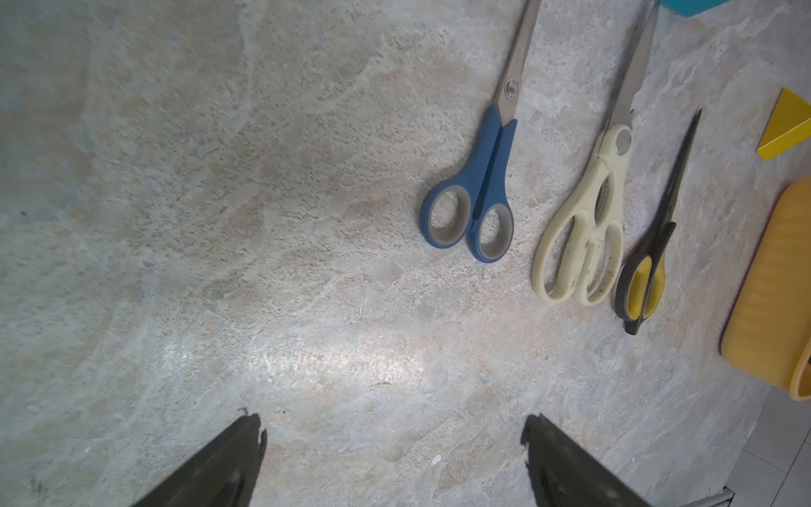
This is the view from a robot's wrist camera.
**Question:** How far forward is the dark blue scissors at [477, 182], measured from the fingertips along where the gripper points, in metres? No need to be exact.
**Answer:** approximately 0.10 m

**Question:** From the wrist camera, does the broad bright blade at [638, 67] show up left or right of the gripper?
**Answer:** right

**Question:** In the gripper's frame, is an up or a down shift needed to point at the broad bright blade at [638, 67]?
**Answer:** up

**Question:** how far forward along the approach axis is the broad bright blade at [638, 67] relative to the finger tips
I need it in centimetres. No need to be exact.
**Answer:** approximately 16 cm

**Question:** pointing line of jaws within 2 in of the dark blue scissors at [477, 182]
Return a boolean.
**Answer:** false

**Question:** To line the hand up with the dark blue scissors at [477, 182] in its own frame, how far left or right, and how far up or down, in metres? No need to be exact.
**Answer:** right: 0.05 m / up: 0.06 m

